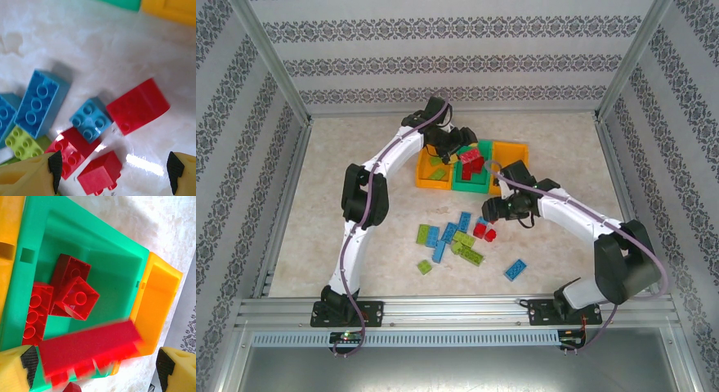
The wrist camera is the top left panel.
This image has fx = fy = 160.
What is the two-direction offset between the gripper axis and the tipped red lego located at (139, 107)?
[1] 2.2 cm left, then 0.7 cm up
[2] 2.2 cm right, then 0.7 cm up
[2] 2.2 cm right, then 0.7 cm up

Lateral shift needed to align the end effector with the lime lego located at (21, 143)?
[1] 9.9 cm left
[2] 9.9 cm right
[1] 9.9 cm left

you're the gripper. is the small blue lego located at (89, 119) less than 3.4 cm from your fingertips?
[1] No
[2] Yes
[1] No

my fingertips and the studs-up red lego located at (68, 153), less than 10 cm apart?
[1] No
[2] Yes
[2] Yes

